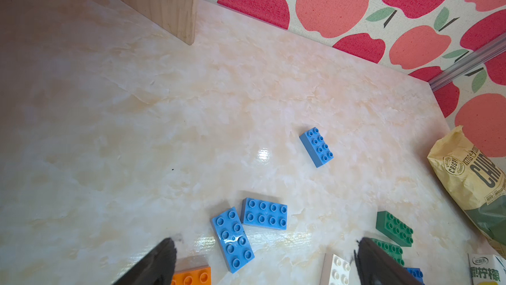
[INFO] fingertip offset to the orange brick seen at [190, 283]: 83 millimeters to the left, then 135 millimeters down, then 55 millimeters forward.
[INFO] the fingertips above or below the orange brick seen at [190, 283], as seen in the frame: Above.
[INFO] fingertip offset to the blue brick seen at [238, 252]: 37 millimeters to the left, then 136 millimeters down, then 88 millimeters forward.
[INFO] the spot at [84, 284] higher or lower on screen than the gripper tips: Lower.
